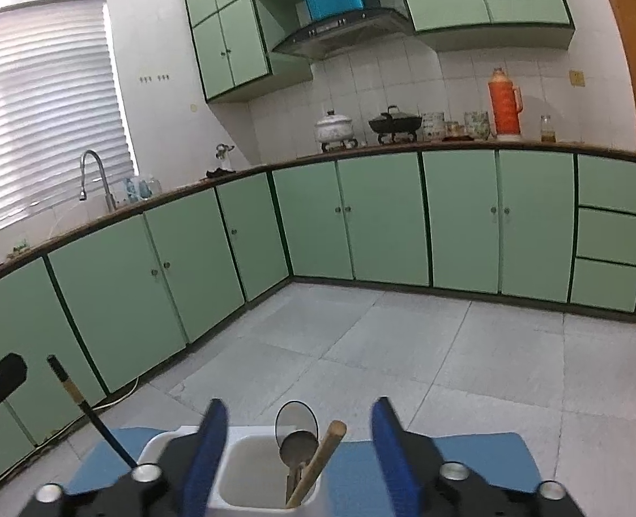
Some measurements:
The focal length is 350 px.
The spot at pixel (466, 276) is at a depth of 1632 millimetres.
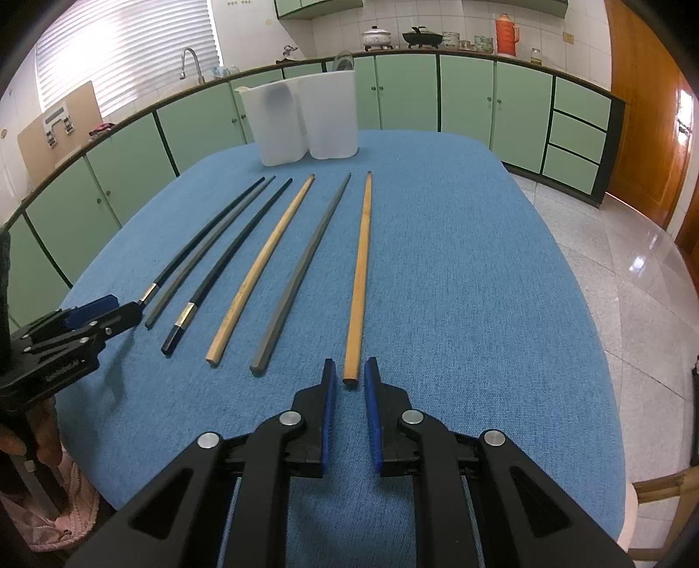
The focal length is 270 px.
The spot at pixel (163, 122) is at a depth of 934 millimetres.
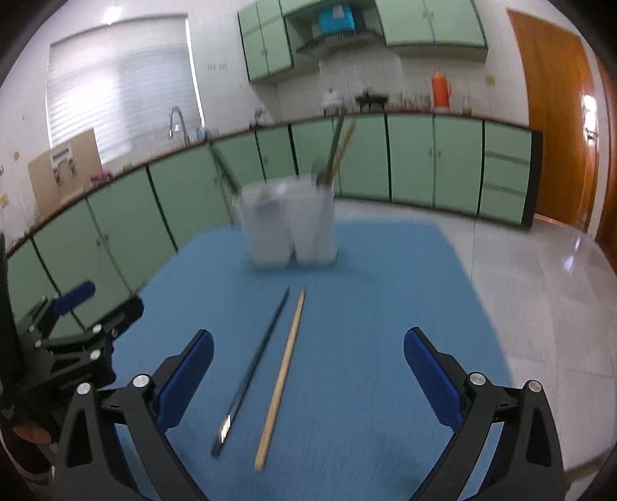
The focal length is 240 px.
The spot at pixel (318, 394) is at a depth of 197 millimetres.
